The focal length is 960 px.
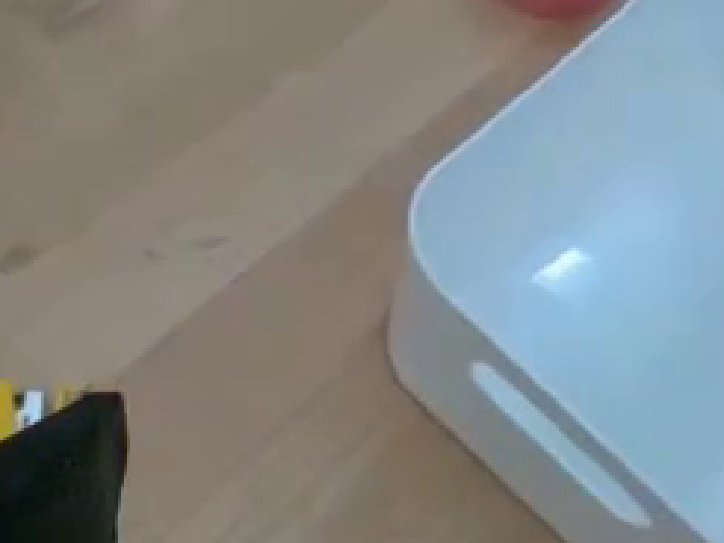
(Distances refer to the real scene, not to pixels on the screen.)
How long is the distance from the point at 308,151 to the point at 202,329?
0.07m

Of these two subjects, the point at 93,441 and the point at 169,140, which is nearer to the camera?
the point at 93,441

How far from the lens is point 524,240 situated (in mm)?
332

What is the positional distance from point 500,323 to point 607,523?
82 mm

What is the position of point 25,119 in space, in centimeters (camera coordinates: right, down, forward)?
(-11.4, -5.2, 32.1)

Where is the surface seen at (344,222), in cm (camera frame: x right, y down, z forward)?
(-0.6, -1.7, 32.5)

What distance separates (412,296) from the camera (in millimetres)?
252

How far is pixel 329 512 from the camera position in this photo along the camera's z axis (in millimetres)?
283

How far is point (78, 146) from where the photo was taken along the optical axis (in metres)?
0.32

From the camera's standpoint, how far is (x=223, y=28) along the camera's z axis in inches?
13.78

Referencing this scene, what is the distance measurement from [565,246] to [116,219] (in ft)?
0.50

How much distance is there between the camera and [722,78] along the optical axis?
36.3 cm

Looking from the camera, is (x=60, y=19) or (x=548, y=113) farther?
(x=60, y=19)

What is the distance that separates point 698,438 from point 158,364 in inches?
6.87

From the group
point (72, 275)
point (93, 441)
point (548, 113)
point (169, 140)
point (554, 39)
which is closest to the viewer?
point (93, 441)

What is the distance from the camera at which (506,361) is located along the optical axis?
0.750 ft

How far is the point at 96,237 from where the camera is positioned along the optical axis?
1.007 ft

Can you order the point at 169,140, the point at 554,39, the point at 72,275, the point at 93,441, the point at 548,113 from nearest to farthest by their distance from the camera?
the point at 93,441 → the point at 548,113 → the point at 72,275 → the point at 169,140 → the point at 554,39

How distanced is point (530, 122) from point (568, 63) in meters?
0.02

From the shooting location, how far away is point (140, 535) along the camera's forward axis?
27.2 centimetres

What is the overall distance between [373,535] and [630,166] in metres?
0.17

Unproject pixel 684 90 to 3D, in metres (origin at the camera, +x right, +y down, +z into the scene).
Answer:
(0.124, -0.070, 0.368)

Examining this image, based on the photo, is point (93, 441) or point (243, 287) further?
point (243, 287)
